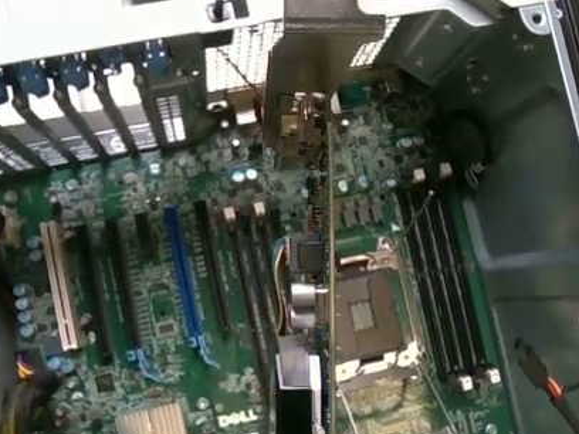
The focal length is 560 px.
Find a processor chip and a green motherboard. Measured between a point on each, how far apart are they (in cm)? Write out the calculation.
Processor chip: pixel (371, 334), depth ≈ 39.2 cm
Green motherboard: pixel (172, 234), depth ≈ 38.1 cm
Difference across the image ≈ 15.4 cm
Depth difference = 39.2 - 38.1 = 1.1 cm
Straight-line distance = sqrt(difference across the image^2 + depth difference^2) = sqrt(15.4^2 + 1.1^2) = 15.4 cm
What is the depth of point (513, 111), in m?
0.320
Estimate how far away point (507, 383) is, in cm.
39.4
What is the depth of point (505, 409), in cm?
39.7
